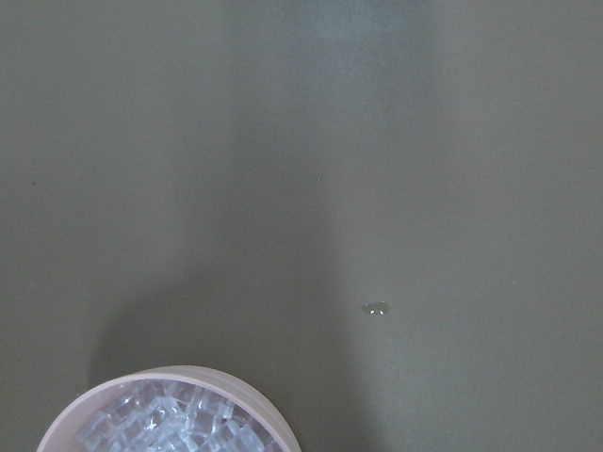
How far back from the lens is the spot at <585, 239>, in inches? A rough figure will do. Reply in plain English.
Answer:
That's 13 inches.
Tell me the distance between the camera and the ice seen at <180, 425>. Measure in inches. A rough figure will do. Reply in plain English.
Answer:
Depth: 13 inches.
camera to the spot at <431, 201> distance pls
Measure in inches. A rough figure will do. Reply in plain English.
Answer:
Somewhere near 14 inches.
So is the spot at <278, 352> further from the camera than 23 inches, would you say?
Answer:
No
